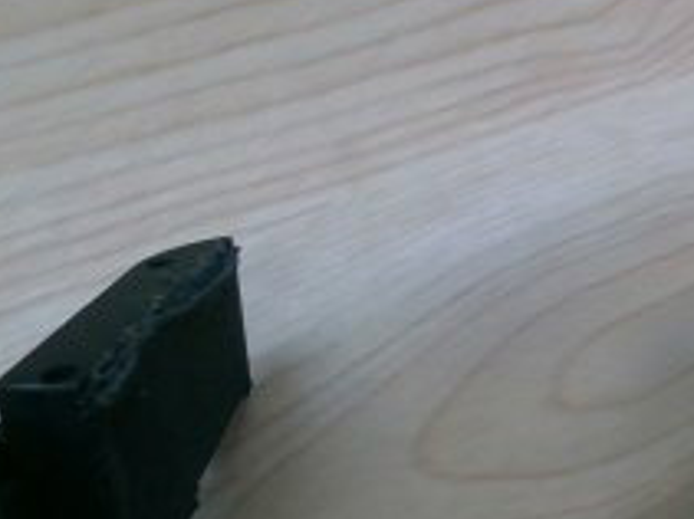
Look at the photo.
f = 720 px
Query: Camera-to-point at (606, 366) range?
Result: 4.1 inches
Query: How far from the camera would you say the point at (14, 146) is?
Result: 5.2 inches
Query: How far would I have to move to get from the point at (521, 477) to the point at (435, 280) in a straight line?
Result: 1.3 inches
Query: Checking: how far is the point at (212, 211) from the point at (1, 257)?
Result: 1.3 inches
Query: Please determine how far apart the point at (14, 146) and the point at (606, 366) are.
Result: 4.1 inches
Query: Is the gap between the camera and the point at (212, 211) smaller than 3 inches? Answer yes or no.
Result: No
